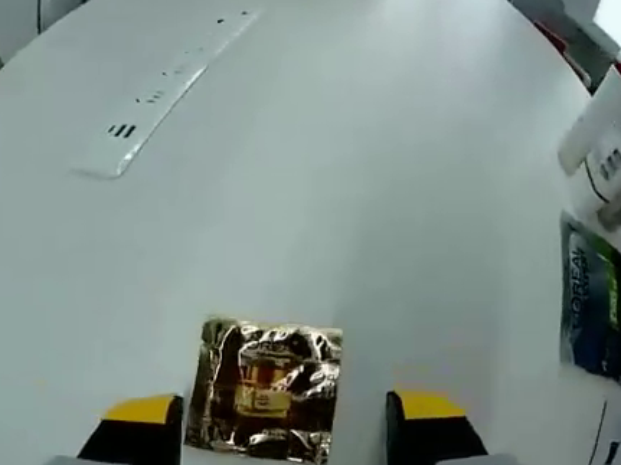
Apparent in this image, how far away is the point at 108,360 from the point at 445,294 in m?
0.176

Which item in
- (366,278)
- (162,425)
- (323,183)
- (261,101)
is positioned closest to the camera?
(162,425)

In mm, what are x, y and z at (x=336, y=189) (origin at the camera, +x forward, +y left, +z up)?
(172, -15, 25)

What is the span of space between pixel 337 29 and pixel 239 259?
28.4 cm

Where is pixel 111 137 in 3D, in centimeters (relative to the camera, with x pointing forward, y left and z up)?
(18.8, 14.8, 7.7)

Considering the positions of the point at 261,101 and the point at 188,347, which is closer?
the point at 188,347

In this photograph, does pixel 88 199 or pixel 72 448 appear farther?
pixel 88 199

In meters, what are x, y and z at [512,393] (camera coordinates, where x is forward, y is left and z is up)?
(0.121, -0.114, -0.083)

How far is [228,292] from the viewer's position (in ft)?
0.456

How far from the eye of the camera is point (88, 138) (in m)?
0.188

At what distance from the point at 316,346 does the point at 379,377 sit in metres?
0.033

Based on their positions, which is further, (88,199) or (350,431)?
(88,199)

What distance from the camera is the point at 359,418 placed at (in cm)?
11.5

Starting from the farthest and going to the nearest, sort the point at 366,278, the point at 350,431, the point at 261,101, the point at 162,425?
1. the point at 261,101
2. the point at 366,278
3. the point at 350,431
4. the point at 162,425

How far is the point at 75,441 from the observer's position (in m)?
0.091

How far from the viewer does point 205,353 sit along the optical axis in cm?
12.4

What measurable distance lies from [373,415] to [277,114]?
19.1cm

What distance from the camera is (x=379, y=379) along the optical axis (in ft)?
0.408

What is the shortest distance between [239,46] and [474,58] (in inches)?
10.89

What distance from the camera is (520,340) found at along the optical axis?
0.446ft

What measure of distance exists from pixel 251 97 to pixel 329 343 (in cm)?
17.9

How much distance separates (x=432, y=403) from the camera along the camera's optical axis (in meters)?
0.075

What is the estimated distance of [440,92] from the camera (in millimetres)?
235
